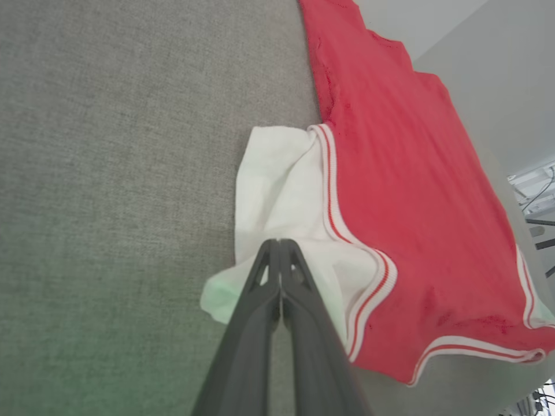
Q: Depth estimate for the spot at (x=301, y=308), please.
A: It's roughly 3 in from the lens.
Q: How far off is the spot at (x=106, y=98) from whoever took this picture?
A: Close to 5 in.
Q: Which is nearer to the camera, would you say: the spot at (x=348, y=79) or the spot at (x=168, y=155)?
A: The spot at (x=168, y=155) is the nearer one.
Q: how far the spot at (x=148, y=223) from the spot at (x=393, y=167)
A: That's roughly 8 in.
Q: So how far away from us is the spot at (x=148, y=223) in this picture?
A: It's about 5 in away.
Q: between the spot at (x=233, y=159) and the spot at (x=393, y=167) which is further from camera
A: the spot at (x=393, y=167)
